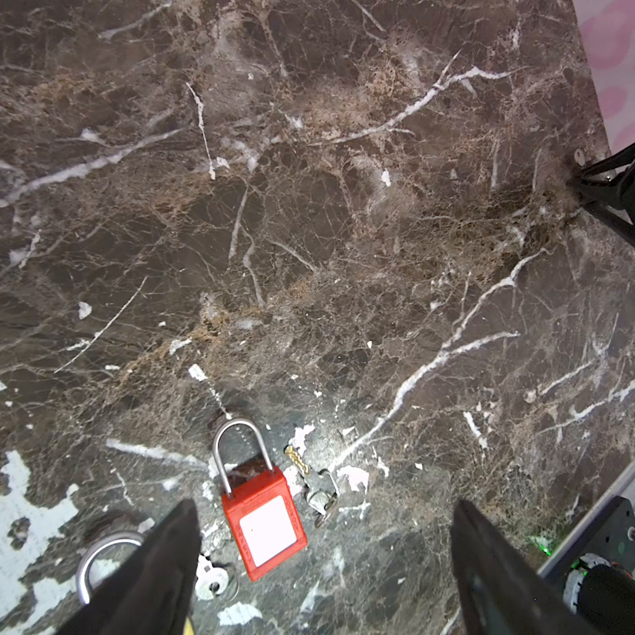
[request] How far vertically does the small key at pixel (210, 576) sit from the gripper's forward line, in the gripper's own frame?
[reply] 142 mm down.
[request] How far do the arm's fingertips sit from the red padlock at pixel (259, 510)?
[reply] Approx. 135 mm.
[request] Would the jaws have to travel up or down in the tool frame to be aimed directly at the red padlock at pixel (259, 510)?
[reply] Down.
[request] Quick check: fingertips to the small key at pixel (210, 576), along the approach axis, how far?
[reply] Approx. 67 mm.
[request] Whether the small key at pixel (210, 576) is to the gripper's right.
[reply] No.
